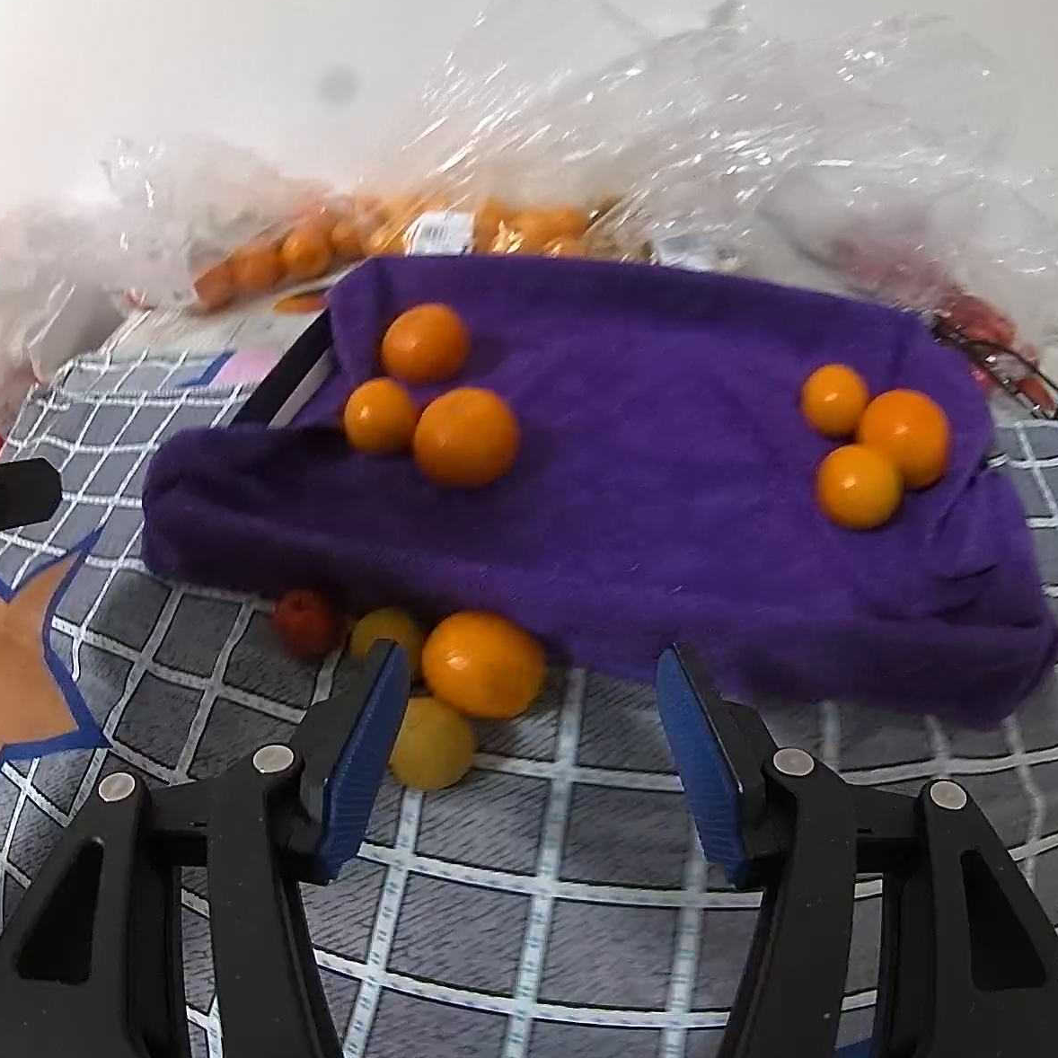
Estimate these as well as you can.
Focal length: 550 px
Would a gripper moving from the red fruit at [310, 629] to the big orange at [485, 665] need to go leftward in the frame?
=> No.
Tap the red fruit at [310, 629] on its side nearest the big orange at [485, 665]. Does it scoot right or left as the camera sees it?
=> Left.
